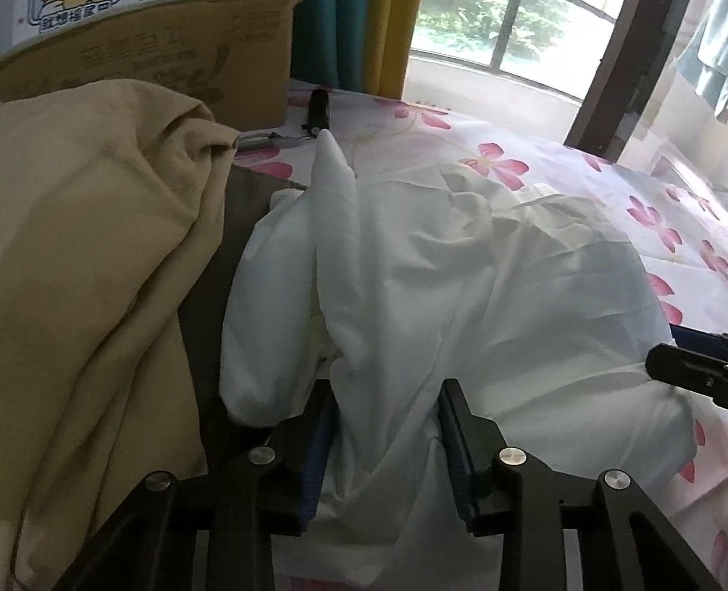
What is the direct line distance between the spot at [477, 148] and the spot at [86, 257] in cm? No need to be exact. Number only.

37

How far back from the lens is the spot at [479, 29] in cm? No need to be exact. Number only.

136

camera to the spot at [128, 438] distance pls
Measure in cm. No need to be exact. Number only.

7

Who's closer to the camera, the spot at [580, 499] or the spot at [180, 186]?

spot at [580, 499]

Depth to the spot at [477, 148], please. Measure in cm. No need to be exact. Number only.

35

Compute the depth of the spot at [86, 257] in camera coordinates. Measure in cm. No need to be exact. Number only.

7

